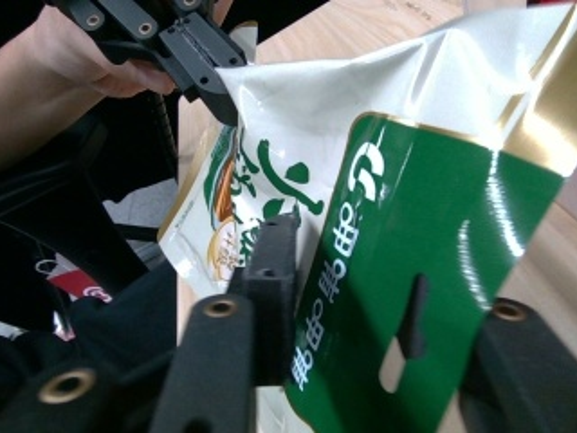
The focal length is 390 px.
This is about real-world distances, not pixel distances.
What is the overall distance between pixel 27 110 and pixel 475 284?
1.102 feet

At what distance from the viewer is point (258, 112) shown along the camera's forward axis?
130mm

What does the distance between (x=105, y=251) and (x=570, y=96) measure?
490 millimetres

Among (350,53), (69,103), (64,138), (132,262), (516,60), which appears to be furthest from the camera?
(132,262)

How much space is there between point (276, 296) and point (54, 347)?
34.3 cm

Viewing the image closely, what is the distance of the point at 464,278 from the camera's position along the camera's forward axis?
65 millimetres

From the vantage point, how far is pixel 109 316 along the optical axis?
34.1cm

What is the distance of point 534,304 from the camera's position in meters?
0.16

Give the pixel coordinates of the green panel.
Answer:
(424, 235)

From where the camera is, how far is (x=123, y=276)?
494 millimetres

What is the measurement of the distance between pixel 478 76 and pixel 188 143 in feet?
1.18

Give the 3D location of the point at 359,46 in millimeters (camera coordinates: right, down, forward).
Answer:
(65, -154, 352)

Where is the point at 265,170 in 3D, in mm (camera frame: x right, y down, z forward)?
(-8, -16, 139)

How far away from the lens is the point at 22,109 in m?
0.29

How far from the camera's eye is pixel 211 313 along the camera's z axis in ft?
0.23

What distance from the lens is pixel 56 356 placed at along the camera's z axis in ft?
1.06

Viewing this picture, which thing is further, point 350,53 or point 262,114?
point 350,53

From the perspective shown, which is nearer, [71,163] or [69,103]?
[69,103]
